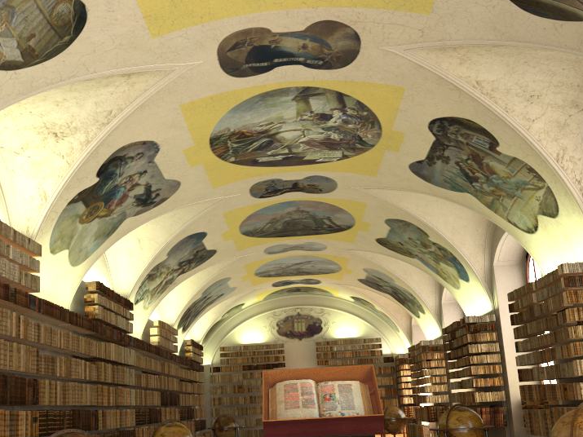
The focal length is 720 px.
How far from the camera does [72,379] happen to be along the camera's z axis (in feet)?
51.1

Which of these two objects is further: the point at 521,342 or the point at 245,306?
the point at 245,306

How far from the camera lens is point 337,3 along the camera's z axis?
11.1 meters

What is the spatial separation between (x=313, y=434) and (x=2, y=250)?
6.79 metres

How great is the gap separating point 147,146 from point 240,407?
2484 cm

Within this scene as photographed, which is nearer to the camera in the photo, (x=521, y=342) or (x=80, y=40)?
(x=80, y=40)

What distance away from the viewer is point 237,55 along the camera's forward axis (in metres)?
12.4

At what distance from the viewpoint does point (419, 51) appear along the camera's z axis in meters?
12.3

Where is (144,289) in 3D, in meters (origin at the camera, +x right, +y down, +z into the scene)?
(-4.63, 2.22, 22.52)

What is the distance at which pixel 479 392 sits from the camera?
806 inches

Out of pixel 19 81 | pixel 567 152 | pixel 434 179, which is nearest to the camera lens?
pixel 19 81

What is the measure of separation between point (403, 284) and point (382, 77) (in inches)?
663

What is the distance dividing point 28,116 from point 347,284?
2387 cm

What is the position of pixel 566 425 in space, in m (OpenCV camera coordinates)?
(2.97, 2.24, 7.93)

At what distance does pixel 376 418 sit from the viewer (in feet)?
24.3

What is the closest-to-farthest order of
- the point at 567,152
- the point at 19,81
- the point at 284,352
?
the point at 19,81 < the point at 567,152 < the point at 284,352

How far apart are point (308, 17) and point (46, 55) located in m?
4.06

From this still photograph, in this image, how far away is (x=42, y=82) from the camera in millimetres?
10656

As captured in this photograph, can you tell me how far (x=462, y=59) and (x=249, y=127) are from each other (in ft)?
16.3

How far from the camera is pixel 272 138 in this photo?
16379 millimetres

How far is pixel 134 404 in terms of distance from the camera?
2028 centimetres

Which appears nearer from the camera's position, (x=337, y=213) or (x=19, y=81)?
(x=19, y=81)

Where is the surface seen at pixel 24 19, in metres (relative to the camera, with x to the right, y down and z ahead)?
(-3.46, -2.57, 9.29)
